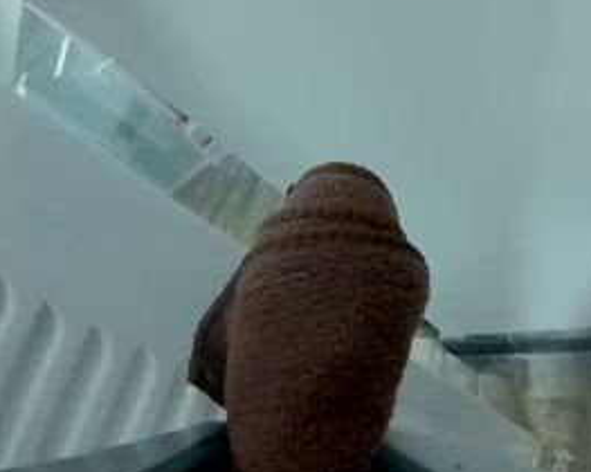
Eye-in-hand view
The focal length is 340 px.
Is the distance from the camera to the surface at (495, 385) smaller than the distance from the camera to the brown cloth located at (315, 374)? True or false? false
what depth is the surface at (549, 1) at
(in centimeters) 13.0
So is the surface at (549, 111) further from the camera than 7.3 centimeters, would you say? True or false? true
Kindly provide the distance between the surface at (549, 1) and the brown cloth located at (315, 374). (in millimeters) 204
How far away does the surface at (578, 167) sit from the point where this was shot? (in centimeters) 19.9
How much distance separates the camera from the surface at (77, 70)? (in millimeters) 2692
